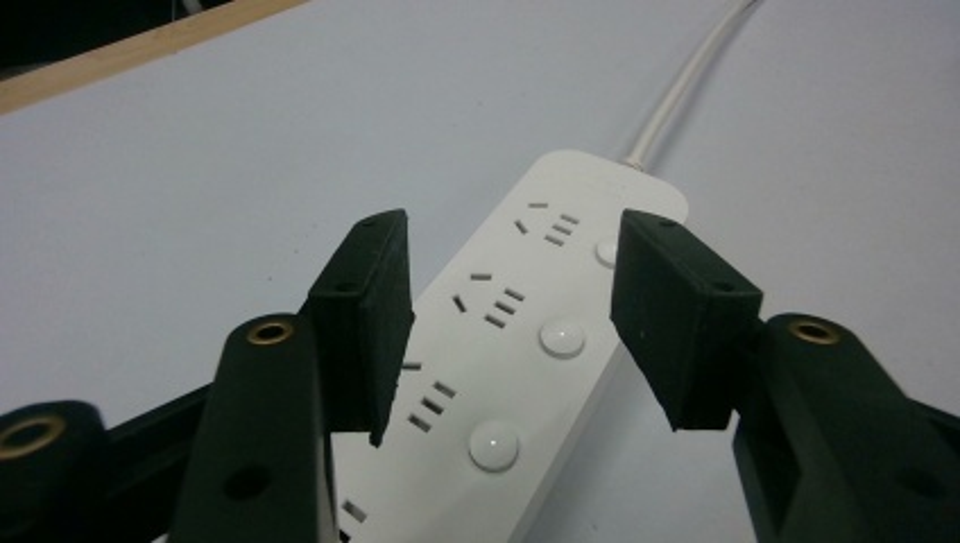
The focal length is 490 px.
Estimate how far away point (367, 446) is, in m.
0.145
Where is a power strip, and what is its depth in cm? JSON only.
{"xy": [515, 349], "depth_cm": 16.2}
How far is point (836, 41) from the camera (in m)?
0.321
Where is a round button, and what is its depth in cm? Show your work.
Location: (494, 442)
Edges: (469, 446), (519, 446)
Span in the image = 519 - 469 = 50 px
True span ≈ 1.4 cm
Distance from the camera = focal length × true span / span in the image = 490 × 1.4 / 50 = 13.7 cm
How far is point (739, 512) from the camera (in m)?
0.156
